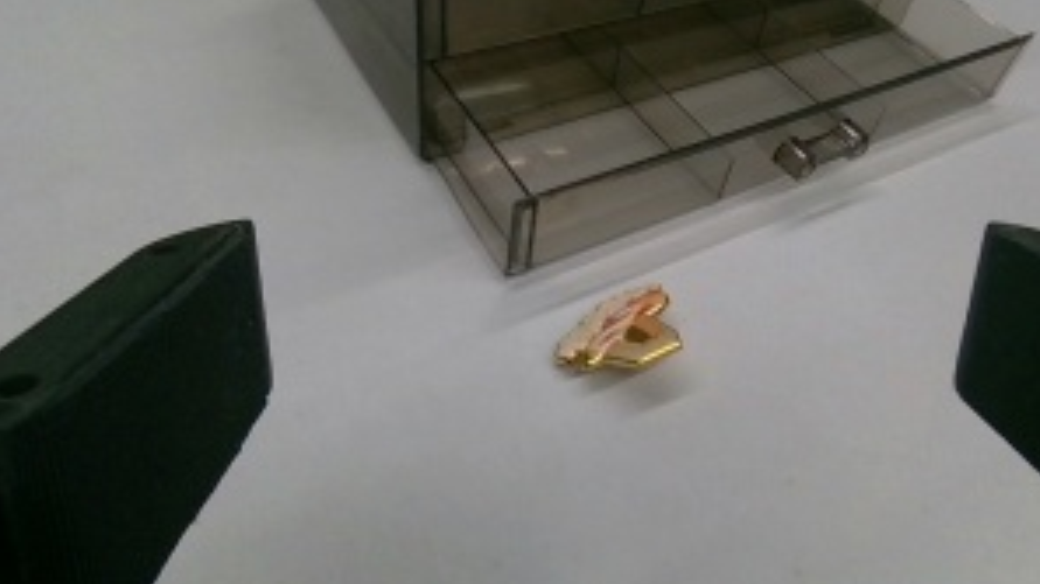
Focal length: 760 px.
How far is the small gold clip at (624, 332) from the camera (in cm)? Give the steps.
Physical size ~ 3.0 cm
Edges: (556, 352), (663, 321)
Size in pixels = sqrt((663 - 556)**2 + (352 - 321)**2) = 111 px
Distance = focal length * physical size / size in pixels = 760 * 3.0 / 111 = 20.5 cm
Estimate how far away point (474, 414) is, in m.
0.19
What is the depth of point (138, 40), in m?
0.28
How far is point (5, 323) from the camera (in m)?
0.20
